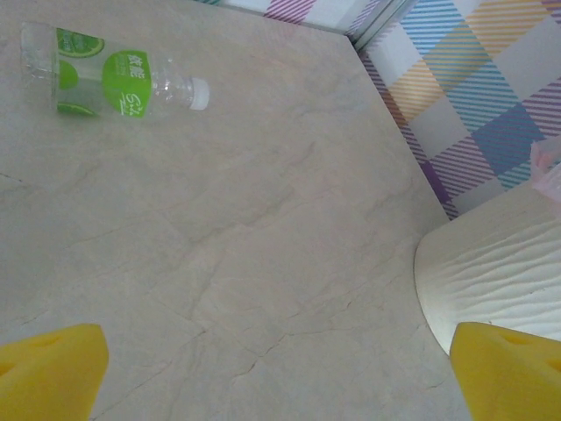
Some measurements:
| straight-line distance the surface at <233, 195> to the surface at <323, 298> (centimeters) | 14.8 |
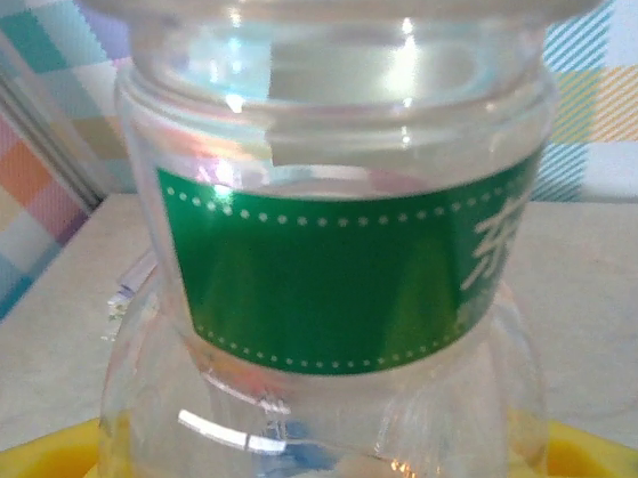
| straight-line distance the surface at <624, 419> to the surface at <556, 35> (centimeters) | 35.6 |
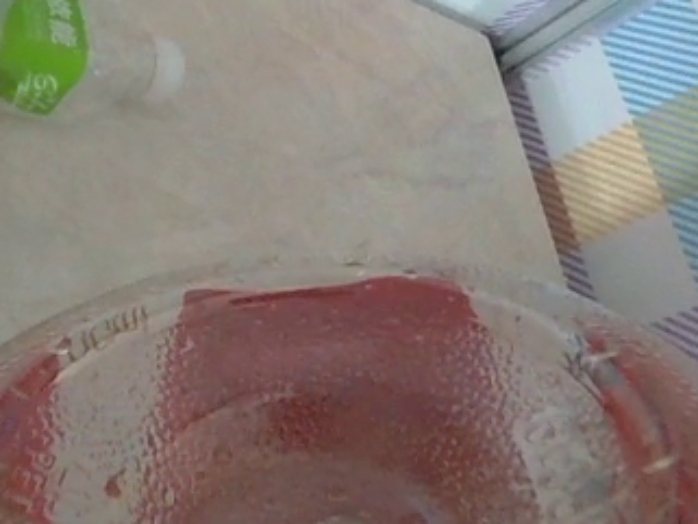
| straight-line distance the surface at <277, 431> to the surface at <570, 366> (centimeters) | 2.5 |
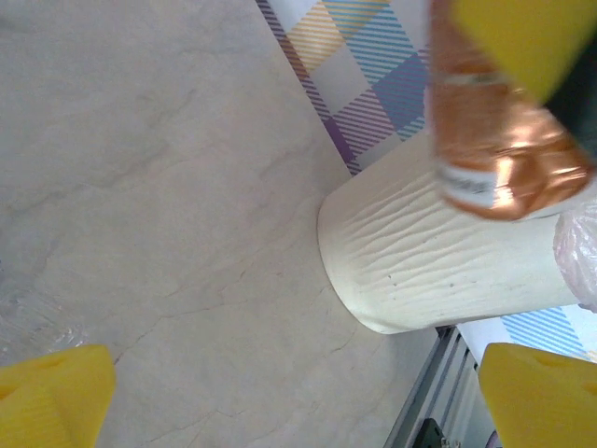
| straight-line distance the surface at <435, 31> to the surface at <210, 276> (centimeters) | 27.4 |
